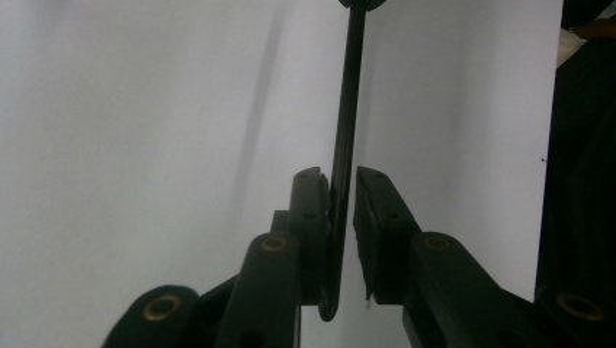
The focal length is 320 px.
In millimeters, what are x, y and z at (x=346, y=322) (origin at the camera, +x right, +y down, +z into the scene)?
(18, 70, 149)

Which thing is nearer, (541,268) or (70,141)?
(70,141)

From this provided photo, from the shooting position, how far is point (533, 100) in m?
0.177

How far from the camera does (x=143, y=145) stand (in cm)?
15.8

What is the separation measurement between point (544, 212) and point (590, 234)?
0.029 meters

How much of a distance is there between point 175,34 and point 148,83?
3.1 centimetres

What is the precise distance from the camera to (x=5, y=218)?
0.148 m

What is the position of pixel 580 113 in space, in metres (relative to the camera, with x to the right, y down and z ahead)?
(0.203, -0.046, 0.234)

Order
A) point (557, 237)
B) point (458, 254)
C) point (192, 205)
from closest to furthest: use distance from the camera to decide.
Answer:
point (458, 254) → point (192, 205) → point (557, 237)

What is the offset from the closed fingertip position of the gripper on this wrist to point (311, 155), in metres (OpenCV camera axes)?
(-0.008, -0.017, 0.049)

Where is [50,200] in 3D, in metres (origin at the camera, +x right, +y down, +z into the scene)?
(-0.124, 0.013, 0.150)

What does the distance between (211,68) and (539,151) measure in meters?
0.184

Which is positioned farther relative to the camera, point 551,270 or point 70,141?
point 551,270

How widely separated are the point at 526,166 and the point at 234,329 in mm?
178

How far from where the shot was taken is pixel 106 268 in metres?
0.146

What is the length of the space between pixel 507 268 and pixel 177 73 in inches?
7.80

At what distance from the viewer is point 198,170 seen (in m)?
0.158

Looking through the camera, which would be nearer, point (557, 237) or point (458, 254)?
point (458, 254)

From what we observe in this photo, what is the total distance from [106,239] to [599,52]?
1.206 ft

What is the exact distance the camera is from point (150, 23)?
0.560ft

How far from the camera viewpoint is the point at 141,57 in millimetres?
167

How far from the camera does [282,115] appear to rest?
166 millimetres

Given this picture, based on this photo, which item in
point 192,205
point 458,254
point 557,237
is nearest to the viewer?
point 458,254

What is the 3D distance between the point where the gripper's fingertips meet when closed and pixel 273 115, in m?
0.071

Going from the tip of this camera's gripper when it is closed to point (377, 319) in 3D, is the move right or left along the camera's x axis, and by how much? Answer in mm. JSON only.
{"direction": "right", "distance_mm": 23}

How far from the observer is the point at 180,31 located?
171 mm

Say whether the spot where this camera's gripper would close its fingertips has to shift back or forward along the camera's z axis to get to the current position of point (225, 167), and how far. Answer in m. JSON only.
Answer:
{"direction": "forward", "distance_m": 0.045}
